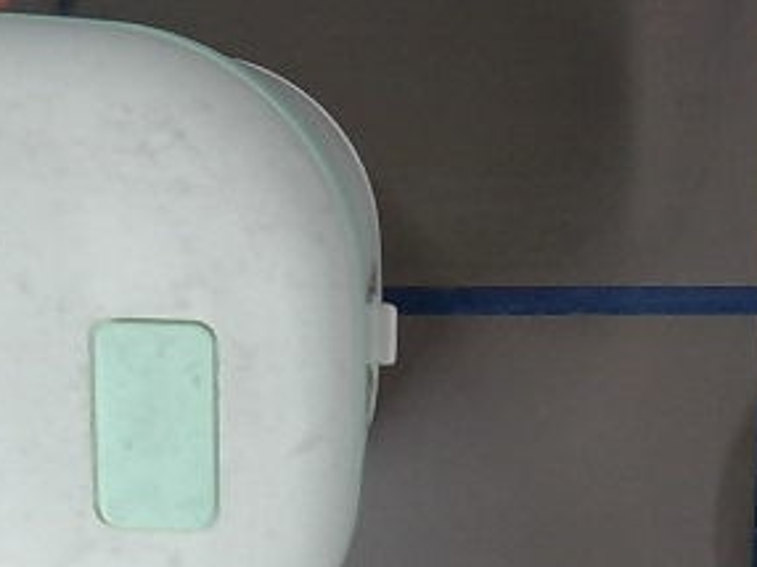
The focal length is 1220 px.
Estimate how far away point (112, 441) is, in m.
0.257
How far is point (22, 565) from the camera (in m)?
0.263
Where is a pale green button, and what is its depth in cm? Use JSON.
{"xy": [152, 369], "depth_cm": 25.4}
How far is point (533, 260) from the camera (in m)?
0.432
